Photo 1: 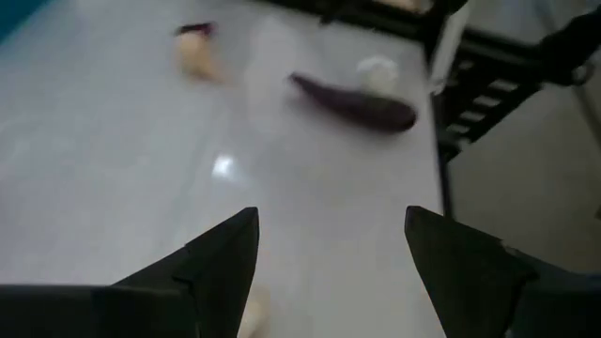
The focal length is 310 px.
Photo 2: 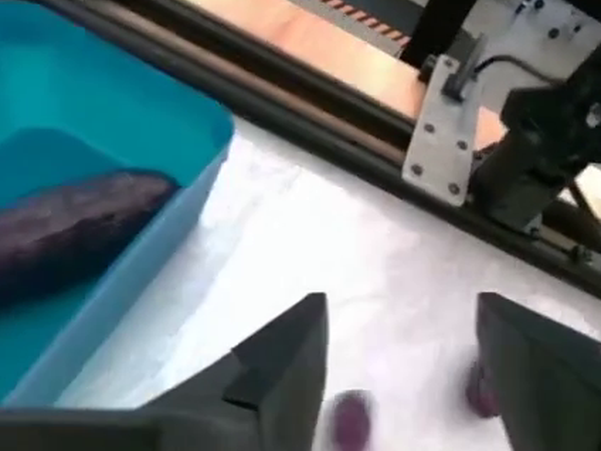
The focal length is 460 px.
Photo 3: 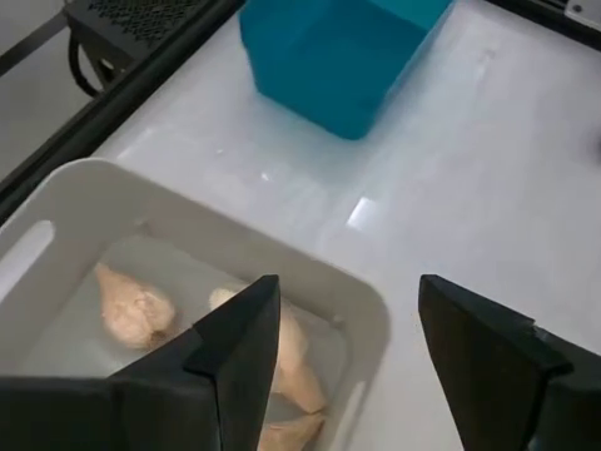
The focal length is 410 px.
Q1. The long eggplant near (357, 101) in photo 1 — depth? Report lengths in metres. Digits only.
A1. 0.365

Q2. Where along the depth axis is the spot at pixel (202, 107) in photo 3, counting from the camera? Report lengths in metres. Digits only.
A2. 0.338

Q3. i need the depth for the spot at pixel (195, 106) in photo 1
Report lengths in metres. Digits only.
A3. 0.359

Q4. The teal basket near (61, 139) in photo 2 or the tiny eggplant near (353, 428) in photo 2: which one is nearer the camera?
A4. tiny eggplant

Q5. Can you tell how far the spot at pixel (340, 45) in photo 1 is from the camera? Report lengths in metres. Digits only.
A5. 0.466

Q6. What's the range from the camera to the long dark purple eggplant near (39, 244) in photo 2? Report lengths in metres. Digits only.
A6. 0.200

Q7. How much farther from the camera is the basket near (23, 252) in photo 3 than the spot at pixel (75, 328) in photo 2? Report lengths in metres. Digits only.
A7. 0.050

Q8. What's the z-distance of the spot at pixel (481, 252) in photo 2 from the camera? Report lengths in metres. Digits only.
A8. 0.308

